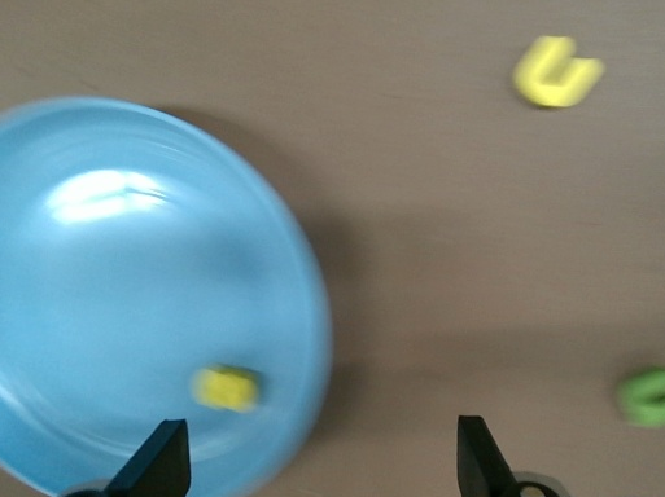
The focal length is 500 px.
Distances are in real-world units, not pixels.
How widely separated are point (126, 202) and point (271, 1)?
11.2 centimetres

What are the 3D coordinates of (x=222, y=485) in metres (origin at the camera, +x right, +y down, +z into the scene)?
(-0.053, 0.115, 0.246)

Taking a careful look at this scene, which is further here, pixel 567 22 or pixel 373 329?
pixel 373 329

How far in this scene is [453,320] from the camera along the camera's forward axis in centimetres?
23.2

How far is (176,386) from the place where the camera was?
25.4 cm

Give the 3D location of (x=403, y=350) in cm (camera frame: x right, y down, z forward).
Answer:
(3.4, 4.8, 23.8)

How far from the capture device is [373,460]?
25.1 centimetres

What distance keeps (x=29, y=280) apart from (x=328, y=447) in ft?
0.556

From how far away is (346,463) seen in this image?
25.4 cm

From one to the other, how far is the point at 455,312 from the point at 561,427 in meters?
0.076

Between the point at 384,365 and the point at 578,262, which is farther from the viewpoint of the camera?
the point at 384,365

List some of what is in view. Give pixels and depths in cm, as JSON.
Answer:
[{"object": "blue plate", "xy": [82, 303], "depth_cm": 25.3}, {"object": "small yellow letter", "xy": [224, 387], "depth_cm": 24.2}]

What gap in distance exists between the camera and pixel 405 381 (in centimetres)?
24.1

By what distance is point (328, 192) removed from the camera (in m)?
0.229

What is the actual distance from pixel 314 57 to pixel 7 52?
14.6 cm

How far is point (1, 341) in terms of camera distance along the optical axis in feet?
0.847

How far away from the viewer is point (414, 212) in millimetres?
225

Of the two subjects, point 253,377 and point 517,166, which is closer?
point 517,166
